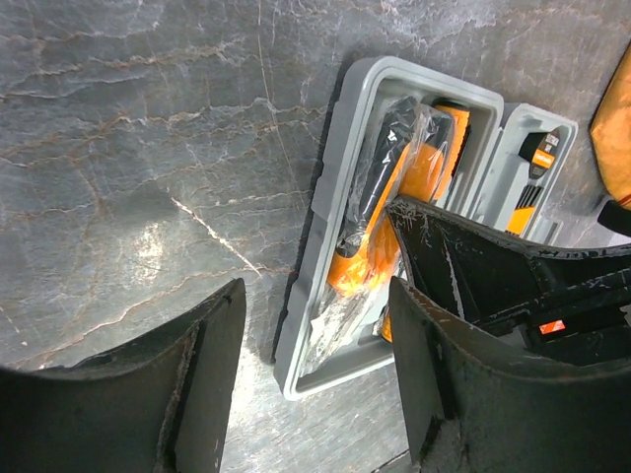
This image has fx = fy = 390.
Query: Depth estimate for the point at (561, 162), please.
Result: 13.2 inches
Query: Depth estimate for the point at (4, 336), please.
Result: 5.7 inches
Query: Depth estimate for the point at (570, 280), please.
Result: 6.0 inches
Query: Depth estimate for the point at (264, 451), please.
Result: 11.4 inches
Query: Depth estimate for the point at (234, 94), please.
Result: 6.1 inches
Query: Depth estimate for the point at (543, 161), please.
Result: 12.4 inches
